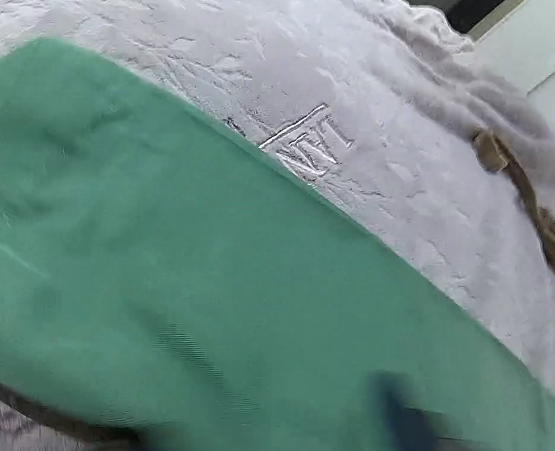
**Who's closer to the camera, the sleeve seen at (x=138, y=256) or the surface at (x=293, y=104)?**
sleeve seen at (x=138, y=256)

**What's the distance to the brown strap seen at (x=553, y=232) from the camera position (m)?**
0.492

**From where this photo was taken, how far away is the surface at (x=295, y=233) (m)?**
0.148

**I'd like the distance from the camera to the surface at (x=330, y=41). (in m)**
0.292

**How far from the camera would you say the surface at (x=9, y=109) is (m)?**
0.098

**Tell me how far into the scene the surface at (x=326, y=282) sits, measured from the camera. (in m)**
0.143

